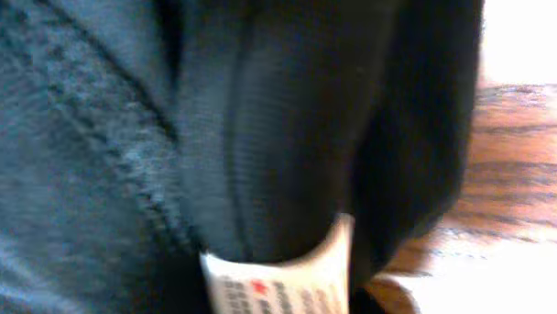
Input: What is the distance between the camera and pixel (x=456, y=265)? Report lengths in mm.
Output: 81
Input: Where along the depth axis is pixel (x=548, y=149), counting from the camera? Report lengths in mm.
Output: 65
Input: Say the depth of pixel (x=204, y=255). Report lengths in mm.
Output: 64
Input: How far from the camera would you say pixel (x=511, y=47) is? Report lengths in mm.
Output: 61
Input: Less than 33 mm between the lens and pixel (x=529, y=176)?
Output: No.
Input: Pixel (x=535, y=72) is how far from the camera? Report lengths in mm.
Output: 62
